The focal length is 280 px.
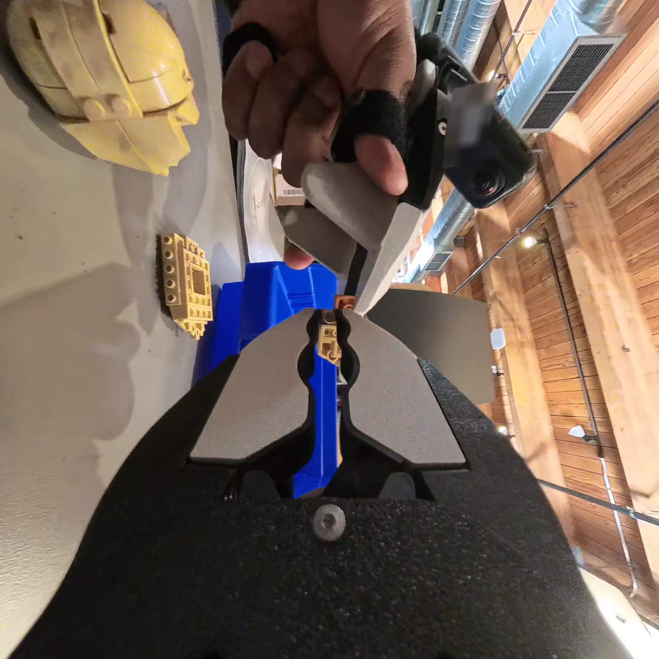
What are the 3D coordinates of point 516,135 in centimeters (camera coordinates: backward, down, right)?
(-17.7, -12.4, 12.0)

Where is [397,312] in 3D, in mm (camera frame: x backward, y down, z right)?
(-668, -40, 164)

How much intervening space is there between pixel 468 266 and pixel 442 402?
18.166 feet

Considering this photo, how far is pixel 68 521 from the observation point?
100mm

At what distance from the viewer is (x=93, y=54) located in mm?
78

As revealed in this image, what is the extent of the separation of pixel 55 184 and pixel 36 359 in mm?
61

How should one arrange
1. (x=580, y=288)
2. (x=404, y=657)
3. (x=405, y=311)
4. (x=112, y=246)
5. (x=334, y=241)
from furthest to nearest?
1. (x=580, y=288)
2. (x=405, y=311)
3. (x=334, y=241)
4. (x=112, y=246)
5. (x=404, y=657)

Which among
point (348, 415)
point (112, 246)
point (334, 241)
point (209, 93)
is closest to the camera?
point (348, 415)

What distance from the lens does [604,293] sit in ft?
7.476

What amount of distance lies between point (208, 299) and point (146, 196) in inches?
2.59

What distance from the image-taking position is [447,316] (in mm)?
722

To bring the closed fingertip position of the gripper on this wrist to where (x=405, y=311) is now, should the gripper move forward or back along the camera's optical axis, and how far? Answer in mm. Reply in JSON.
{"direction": "forward", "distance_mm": 531}

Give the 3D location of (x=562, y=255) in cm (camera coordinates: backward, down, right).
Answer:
(-302.2, -80.9, 254.6)

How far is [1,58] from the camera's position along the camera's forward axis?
0.269 feet

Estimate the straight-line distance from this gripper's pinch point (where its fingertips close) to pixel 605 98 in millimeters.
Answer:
4025

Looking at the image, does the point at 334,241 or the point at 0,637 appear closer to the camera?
the point at 0,637

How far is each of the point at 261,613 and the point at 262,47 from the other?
198 millimetres

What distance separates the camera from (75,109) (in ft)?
0.291

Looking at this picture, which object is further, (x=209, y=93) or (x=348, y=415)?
(x=209, y=93)

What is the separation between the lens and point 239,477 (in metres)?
0.062

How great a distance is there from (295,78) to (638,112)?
3693 millimetres

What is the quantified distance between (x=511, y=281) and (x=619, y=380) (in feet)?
6.250

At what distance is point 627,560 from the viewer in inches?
90.68

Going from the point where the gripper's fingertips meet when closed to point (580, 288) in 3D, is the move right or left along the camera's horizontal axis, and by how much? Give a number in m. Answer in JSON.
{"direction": "right", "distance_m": 2.165}

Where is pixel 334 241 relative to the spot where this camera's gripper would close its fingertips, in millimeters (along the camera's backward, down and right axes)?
(-23, -44, 4)

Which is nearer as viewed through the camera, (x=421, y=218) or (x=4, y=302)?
(x=4, y=302)

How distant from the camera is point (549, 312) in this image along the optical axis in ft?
10.533
